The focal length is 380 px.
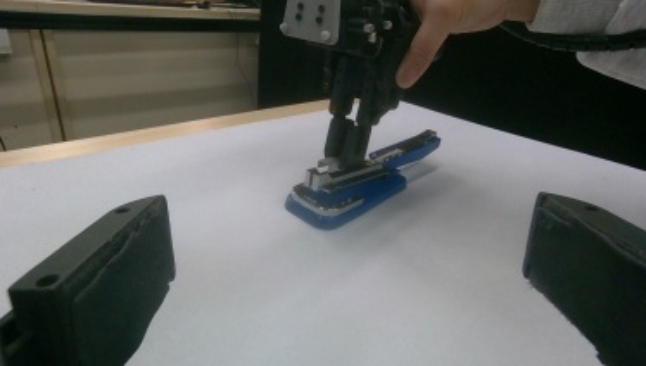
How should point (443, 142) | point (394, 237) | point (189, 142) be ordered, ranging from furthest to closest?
point (443, 142) > point (189, 142) > point (394, 237)

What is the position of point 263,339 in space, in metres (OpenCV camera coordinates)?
(-0.034, 0.088, 0.209)

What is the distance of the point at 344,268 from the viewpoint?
0.272 metres

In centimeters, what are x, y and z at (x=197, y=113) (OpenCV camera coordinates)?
(-53.5, -29.8, 158.3)

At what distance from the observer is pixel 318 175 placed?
313 millimetres

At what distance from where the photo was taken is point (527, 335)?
23.6cm

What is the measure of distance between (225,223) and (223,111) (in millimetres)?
1455

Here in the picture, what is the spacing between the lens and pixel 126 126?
55.12 inches

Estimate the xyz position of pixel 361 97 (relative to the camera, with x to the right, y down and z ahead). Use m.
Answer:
(0.033, -0.073, 0.321)

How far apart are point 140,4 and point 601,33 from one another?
1.331 metres

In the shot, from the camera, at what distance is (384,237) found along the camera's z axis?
1.030 ft

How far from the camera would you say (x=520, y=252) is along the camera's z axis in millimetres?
318

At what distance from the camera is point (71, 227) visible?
0.273 m

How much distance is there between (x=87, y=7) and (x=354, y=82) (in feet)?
3.717

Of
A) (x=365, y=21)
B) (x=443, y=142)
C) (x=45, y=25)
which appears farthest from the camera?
(x=45, y=25)

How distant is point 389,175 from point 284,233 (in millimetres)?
139

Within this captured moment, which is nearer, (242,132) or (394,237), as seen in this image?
(394,237)

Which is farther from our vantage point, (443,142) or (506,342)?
(443,142)

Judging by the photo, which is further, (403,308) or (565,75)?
(565,75)

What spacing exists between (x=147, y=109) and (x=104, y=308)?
154.1 centimetres

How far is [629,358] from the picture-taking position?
0.222 ft

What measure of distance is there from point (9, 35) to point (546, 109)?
1443mm

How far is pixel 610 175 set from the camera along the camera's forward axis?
511mm
